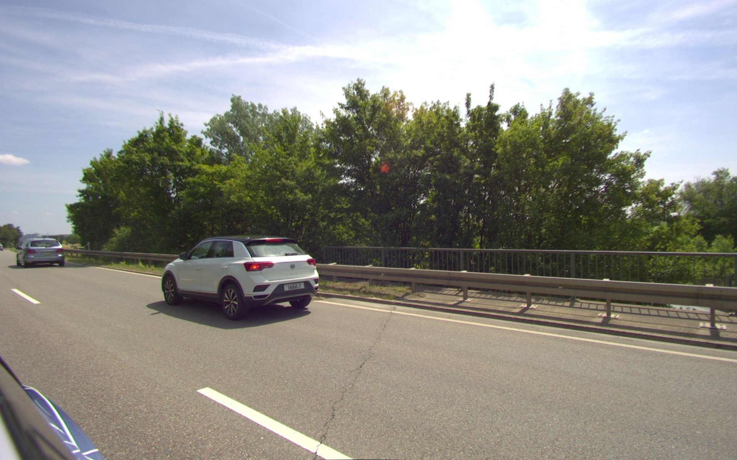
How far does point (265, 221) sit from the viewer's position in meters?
19.1

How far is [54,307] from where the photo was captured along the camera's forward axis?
8.73m

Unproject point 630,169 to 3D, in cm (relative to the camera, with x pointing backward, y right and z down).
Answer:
(-961, 672, -144)

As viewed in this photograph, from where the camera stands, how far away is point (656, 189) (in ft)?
32.8

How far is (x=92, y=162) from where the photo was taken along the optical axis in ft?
117

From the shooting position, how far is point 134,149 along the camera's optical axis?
25458 mm

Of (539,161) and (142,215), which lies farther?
(142,215)

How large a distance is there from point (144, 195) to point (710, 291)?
28.4 m

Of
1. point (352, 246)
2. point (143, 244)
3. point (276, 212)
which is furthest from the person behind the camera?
point (143, 244)

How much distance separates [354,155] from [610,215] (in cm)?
817

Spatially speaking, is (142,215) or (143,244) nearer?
(143,244)

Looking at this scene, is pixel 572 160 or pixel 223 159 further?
pixel 223 159

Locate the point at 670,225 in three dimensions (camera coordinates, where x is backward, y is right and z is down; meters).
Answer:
(-11.03, 8.86, -0.08)

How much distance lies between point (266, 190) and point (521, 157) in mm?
11213

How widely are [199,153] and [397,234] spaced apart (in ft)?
67.6

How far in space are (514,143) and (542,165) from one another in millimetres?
1081

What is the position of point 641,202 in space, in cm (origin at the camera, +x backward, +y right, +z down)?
(-1063, 772, -70)

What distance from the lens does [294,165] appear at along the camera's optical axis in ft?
59.3

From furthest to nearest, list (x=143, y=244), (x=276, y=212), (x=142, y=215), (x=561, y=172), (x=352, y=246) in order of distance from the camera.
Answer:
1. (x=142, y=215)
2. (x=143, y=244)
3. (x=276, y=212)
4. (x=352, y=246)
5. (x=561, y=172)

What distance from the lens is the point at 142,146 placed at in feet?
84.1

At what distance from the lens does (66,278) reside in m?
15.9

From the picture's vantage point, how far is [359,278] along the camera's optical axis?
6356 millimetres

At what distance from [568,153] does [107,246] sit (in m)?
37.6
